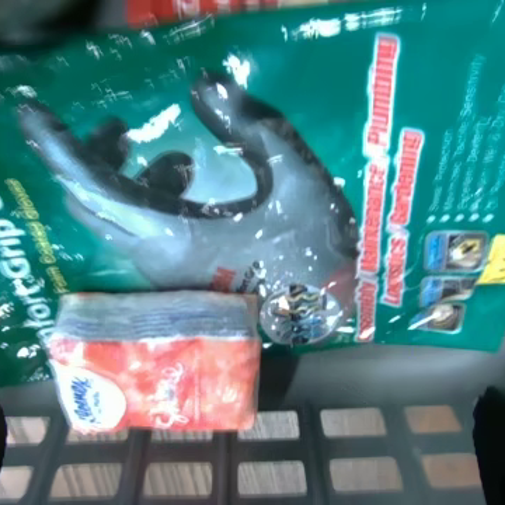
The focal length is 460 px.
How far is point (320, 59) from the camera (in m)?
0.13
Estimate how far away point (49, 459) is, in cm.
18.5
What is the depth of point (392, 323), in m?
0.18
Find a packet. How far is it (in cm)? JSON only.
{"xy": [153, 351], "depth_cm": 15.8}
